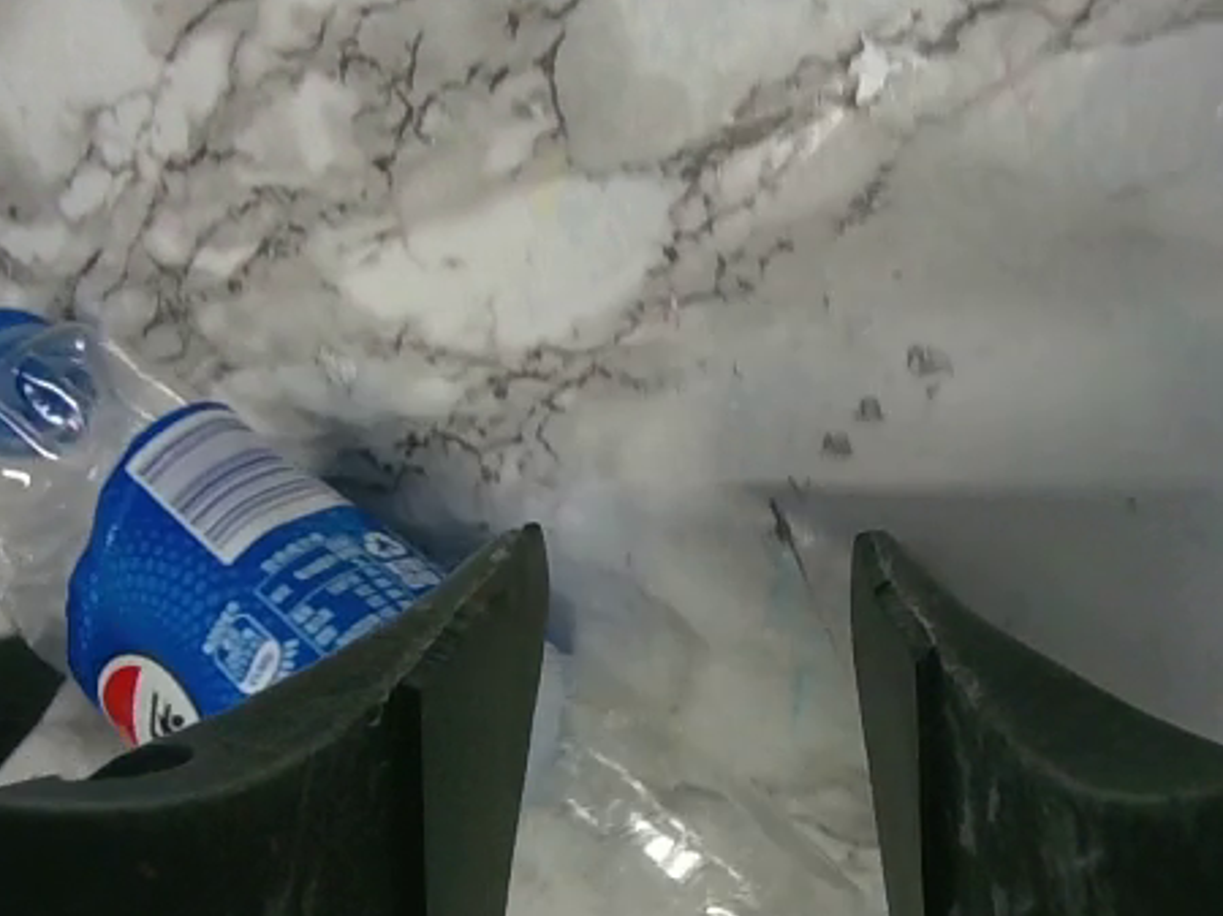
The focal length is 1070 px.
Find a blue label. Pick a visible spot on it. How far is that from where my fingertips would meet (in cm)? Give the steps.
Where the fingertips would meet: at (694, 558), depth: about 14.9 cm
Blue label: at (229, 566), depth: about 16.8 cm
Ahead = object depth - fingertip depth = 16.8 - 14.9 = 1.9 cm
Right of the fingertips: about -7.4 cm
Down from the fingertips: about 0.4 cm
Distance = sqrt(ahead^2 + right^2 + down^2) = sqrt(1.9^2 + (-7.4)^2 + 0.4^2) = 7.7 cm
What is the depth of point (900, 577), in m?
0.12
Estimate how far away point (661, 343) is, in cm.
16.3
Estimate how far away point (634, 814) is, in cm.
19.3
